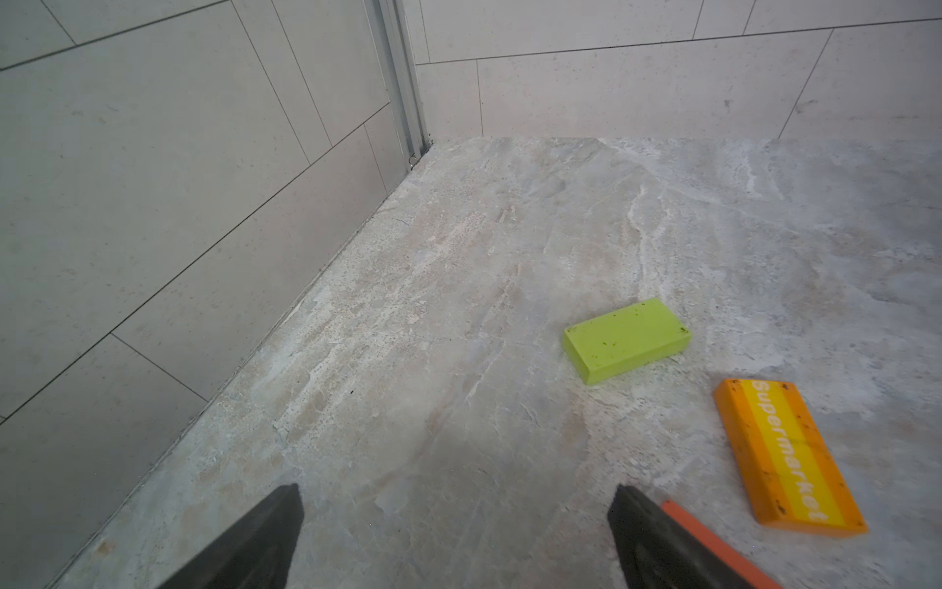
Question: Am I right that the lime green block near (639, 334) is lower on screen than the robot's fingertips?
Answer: No.

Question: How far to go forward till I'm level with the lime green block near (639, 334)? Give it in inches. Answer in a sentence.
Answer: The fingertips would come level with the lime green block near (639, 334) after a forward move of 3.8 inches.

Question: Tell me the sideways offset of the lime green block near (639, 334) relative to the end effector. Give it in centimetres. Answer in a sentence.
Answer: The left/right displacement of the lime green block near (639, 334) relative to the tool tip is 10.5 centimetres right.

